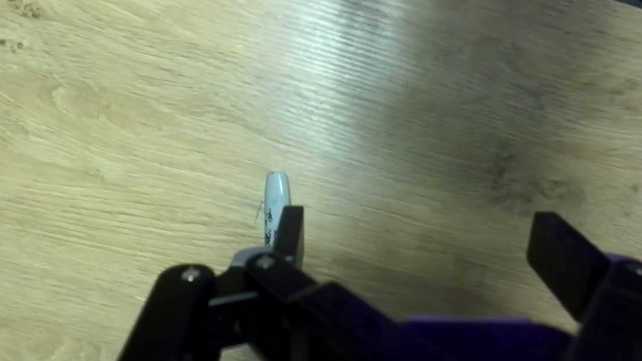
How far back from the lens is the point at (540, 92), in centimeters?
27.8

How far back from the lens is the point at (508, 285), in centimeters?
28.2

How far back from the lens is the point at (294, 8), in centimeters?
28.4

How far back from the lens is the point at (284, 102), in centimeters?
28.5

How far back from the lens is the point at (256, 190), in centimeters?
28.7

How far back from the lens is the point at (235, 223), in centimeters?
28.9

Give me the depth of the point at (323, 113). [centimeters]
28.4

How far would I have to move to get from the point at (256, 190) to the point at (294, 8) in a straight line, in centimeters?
12.5

